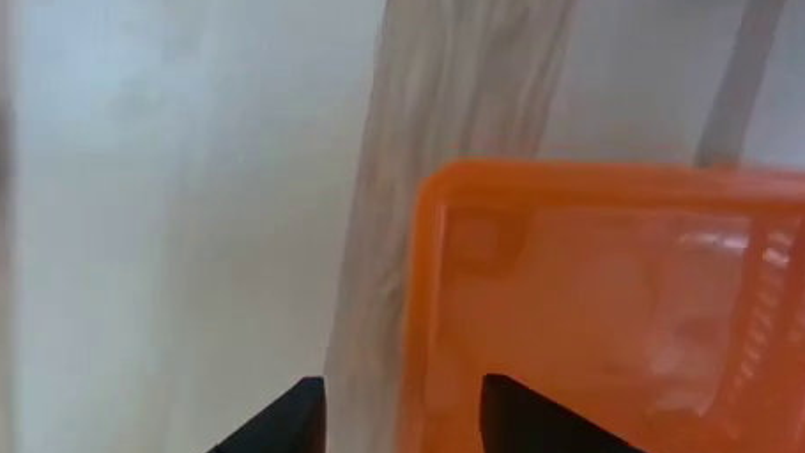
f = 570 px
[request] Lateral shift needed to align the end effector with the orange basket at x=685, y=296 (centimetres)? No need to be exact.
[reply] Should be 9cm right.
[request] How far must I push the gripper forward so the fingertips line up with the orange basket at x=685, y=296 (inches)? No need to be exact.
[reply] 2in forward.
